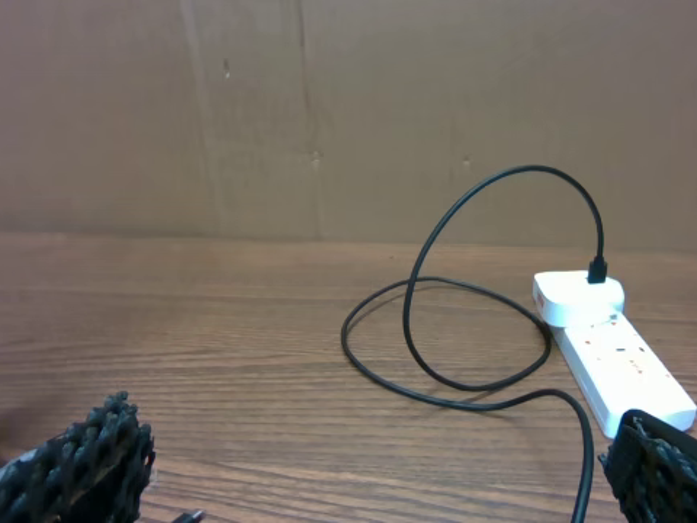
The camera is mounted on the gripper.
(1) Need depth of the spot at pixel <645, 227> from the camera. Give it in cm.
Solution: 54.9 cm
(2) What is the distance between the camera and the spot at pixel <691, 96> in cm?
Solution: 47.7 cm
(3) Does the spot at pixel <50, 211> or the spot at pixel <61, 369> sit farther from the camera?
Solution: The spot at pixel <50, 211>
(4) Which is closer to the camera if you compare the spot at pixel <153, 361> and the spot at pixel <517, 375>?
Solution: The spot at pixel <517, 375>
